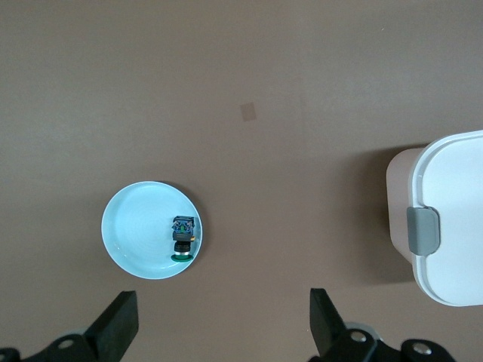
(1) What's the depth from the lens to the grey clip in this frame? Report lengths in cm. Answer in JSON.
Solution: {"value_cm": 37.6}
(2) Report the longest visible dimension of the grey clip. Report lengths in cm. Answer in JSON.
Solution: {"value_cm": 6.6}
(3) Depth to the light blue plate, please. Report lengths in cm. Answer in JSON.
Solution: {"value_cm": 54.8}
